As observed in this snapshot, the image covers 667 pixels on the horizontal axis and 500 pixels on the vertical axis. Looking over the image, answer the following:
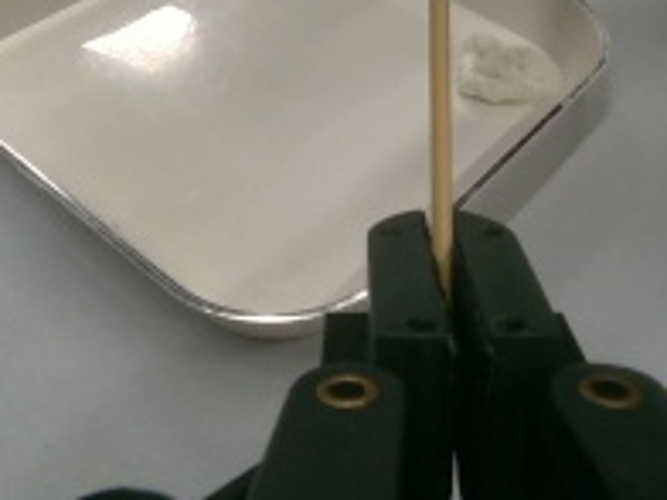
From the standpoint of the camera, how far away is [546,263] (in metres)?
0.176

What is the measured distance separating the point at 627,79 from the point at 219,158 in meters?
0.126

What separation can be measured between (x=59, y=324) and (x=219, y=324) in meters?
0.038

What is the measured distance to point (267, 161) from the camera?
19.0 cm

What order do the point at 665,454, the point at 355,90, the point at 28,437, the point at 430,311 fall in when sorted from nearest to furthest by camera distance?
the point at 665,454
the point at 430,311
the point at 28,437
the point at 355,90

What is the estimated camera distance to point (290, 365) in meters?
0.156

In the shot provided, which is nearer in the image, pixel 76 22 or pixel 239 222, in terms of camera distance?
pixel 239 222

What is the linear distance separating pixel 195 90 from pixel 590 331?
12.2cm

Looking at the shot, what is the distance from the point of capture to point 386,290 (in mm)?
87

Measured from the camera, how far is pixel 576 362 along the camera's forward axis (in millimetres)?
77

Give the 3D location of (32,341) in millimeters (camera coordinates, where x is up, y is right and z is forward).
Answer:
(-19, -63, 157)

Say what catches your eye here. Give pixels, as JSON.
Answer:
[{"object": "skewer", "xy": [440, 93]}]

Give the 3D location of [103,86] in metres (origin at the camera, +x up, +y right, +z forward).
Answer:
(0.046, -0.064, 0.205)

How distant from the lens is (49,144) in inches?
7.49

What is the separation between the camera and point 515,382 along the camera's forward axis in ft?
0.247

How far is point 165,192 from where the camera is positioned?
182mm

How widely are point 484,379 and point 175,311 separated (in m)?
0.100

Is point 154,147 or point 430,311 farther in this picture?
point 154,147
